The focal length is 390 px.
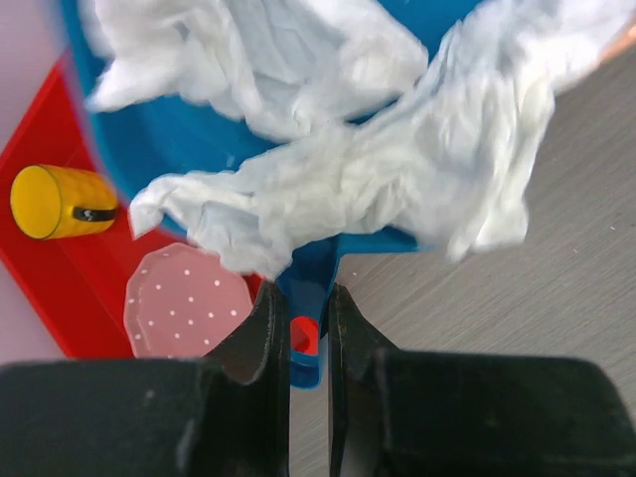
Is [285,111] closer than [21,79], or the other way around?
[285,111]

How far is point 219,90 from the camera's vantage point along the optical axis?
10.0 centimetres

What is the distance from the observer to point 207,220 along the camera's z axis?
10.2 cm

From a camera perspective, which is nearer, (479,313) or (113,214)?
(479,313)

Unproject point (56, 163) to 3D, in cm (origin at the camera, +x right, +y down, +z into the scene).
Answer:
(-35.4, -10.4, 52.1)

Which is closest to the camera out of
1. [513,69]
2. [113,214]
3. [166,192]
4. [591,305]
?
[513,69]

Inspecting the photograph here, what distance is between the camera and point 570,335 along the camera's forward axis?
0.36m

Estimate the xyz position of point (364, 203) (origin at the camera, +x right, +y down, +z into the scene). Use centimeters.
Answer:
(1.1, -0.9, 9.5)

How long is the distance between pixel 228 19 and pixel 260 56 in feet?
0.04

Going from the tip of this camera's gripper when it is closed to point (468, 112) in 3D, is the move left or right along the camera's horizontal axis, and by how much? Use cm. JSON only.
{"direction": "right", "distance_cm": 3.5}

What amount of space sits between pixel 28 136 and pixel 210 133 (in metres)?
0.48

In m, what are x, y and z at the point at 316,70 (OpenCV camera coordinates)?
(-0.001, -0.042, 0.095)

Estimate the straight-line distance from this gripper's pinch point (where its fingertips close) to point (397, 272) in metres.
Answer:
0.27

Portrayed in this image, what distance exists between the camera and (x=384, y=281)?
0.41 meters

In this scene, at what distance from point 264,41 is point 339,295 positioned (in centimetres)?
7.4

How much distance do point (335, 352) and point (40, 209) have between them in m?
0.51

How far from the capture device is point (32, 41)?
1.510 ft

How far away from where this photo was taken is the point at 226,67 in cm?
9.6

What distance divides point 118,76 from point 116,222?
0.49 metres

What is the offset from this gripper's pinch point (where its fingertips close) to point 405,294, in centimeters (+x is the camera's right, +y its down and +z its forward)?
(9.4, 3.8, 25.7)

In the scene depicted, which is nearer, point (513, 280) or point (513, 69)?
point (513, 69)

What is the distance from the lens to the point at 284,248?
101 millimetres

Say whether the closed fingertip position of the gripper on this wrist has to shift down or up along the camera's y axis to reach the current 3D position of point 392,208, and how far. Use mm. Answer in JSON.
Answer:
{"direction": "up", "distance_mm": 26}

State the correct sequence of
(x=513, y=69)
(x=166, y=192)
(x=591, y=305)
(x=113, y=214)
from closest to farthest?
1. (x=513, y=69)
2. (x=166, y=192)
3. (x=591, y=305)
4. (x=113, y=214)

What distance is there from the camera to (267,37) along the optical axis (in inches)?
3.78

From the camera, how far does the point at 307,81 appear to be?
9.6 cm
